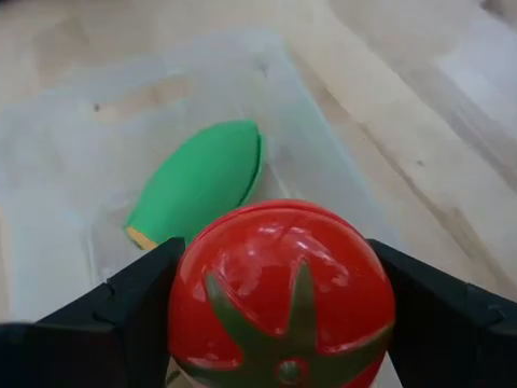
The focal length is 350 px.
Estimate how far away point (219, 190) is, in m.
0.163
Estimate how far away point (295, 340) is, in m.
0.067
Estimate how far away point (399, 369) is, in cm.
8.7
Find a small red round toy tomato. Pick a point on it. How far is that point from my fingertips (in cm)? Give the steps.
Where the fingertips would meet: pixel (279, 258), depth: about 11.0 cm
Small red round toy tomato: pixel (281, 314), depth: about 6.8 cm
Ahead = object depth - fingertip depth = 6.8 - 11.0 = -4.2 cm
Right of the fingertips: about -0.3 cm
Down from the fingertips: about 0.4 cm
Straight-line distance = sqrt(ahead^2 + right^2 + down^2) = sqrt((-4.2)^2 + (-0.3)^2 + 0.4^2) = 4.2 cm
